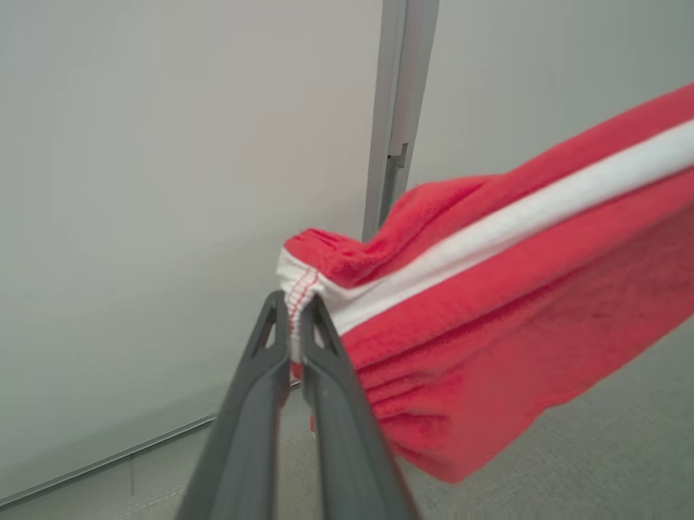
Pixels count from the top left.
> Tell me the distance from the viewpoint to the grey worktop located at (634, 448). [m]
0.35
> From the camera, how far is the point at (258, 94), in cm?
32
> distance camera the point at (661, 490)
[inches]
13
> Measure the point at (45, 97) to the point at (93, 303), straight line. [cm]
22
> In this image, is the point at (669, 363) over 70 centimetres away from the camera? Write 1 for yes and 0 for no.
0
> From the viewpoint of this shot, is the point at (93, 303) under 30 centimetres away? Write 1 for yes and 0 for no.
0
